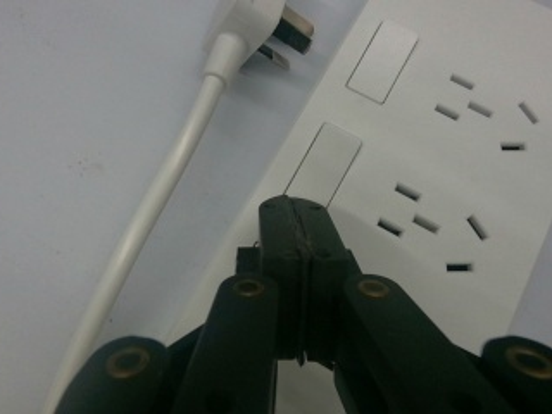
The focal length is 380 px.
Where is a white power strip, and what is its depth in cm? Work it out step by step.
Position in the image: (433, 145)
Endpoints: (286, 141), (537, 251)
Apparent span = sqrt((537 - 286)^2 + (251 - 141)^2) = 274 px
Real span: about 8.2 cm
Distance from the camera = focal length * real span / apparent span = 380 * 8.2 / 274 = 11.4 cm
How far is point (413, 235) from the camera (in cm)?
11.2
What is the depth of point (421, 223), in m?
0.113
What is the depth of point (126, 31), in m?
0.159
